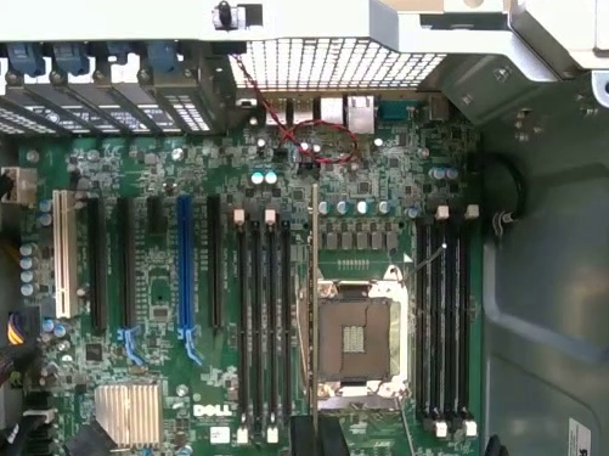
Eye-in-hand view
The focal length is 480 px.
Would a small pan to the right move the finned silver heatsink at (128, 409) closer to the edge of the picture?
Yes.

Should a centred tool travel away from or towards the left side of the frame to grab the finned silver heatsink at (128, 409)?
Towards.

